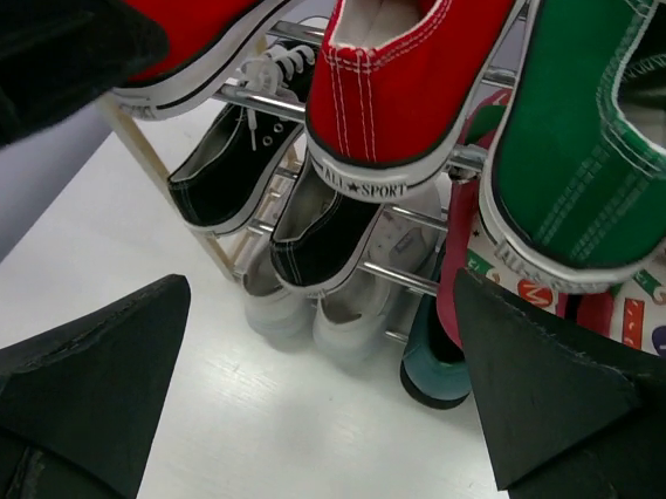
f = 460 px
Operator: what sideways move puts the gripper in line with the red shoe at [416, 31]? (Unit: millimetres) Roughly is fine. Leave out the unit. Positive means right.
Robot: +34
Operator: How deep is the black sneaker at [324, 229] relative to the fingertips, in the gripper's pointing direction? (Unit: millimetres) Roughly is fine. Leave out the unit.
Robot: 116
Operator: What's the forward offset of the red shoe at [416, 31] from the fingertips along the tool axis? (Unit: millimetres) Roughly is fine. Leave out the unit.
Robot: 73
